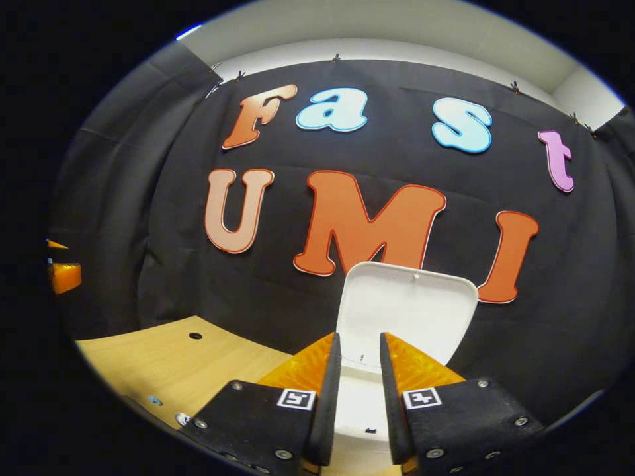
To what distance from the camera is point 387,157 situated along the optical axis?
0.477 meters

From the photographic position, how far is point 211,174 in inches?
26.75

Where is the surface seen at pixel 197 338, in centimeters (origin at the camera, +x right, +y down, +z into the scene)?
(-44.9, 38.5, 58.0)

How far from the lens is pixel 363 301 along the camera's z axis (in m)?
0.271

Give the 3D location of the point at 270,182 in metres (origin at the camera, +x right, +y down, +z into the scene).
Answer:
(-0.143, -0.181, 0.591)

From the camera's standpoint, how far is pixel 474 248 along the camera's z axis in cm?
39.8

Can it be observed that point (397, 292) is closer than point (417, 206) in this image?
Yes

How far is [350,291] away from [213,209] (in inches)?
23.79

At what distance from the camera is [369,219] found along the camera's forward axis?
0.494 meters

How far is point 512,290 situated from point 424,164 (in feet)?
1.444

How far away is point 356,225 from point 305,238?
0.140 meters

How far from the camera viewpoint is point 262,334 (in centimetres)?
63.4

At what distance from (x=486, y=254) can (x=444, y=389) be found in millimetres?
482

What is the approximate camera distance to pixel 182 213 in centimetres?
65.2

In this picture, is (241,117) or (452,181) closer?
(452,181)

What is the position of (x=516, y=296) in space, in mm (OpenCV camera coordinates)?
(505, 175, 345)

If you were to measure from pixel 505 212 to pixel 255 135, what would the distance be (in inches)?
31.27

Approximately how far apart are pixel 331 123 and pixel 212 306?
817 mm

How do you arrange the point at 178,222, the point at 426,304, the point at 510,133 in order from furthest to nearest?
the point at 178,222 > the point at 510,133 > the point at 426,304

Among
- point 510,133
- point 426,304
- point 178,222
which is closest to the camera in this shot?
point 426,304

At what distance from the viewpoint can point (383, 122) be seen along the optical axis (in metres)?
0.479

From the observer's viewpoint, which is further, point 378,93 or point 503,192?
point 378,93

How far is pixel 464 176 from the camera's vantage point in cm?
40.5
